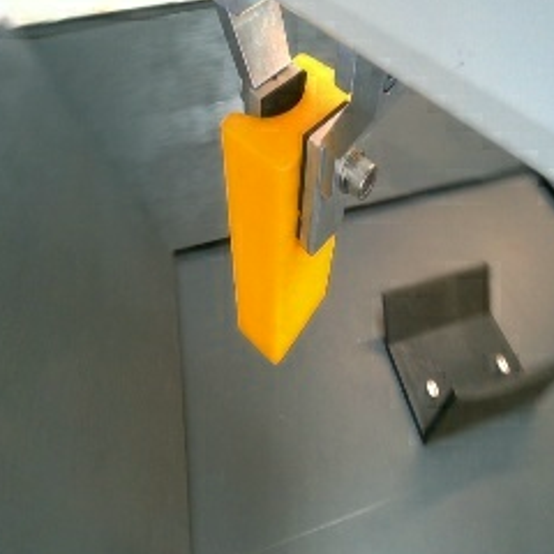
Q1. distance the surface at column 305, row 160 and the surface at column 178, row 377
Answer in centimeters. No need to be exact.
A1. 26 cm

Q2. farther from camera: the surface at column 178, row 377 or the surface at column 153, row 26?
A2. the surface at column 153, row 26

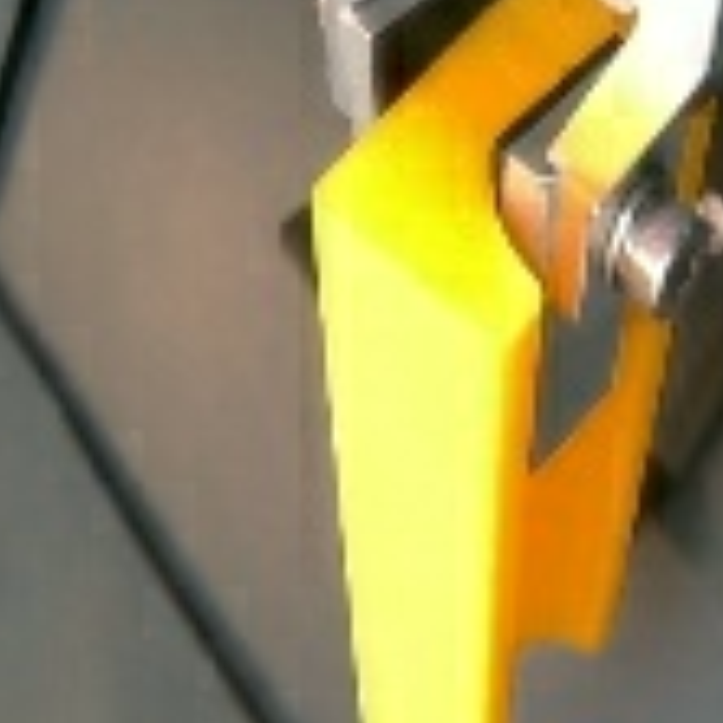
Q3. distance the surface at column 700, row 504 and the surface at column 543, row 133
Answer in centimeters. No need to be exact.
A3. 17 cm

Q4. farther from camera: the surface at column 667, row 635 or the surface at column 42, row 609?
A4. the surface at column 42, row 609

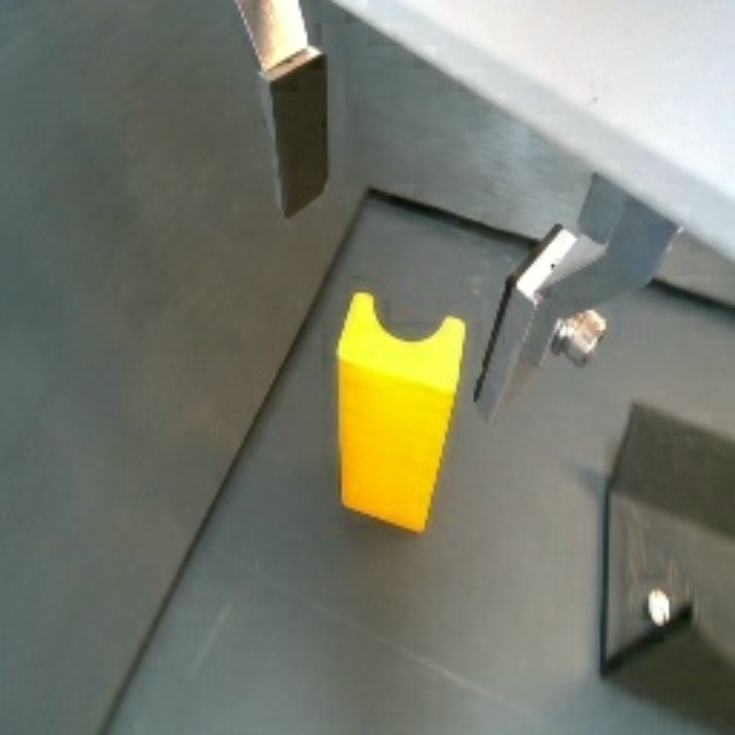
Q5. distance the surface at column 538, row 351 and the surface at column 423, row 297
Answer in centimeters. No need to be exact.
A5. 22 cm

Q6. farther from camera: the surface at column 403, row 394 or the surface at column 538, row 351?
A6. the surface at column 403, row 394

